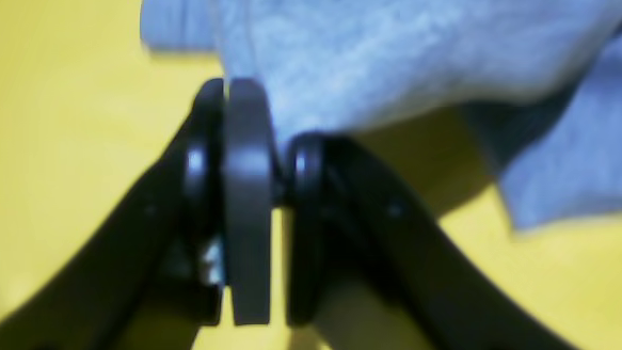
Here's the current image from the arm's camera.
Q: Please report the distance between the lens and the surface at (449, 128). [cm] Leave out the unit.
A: 21.7
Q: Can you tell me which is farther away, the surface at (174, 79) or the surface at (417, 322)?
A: surface at (174, 79)
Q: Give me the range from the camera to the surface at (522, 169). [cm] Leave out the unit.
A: 21.0
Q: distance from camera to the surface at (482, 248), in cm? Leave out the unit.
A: 21.7
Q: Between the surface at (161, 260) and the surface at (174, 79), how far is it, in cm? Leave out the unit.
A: 18.9
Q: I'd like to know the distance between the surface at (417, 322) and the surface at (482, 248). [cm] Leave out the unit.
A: 15.8
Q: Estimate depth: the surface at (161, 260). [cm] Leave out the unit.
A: 7.3
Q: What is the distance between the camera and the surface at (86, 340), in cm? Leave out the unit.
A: 5.9
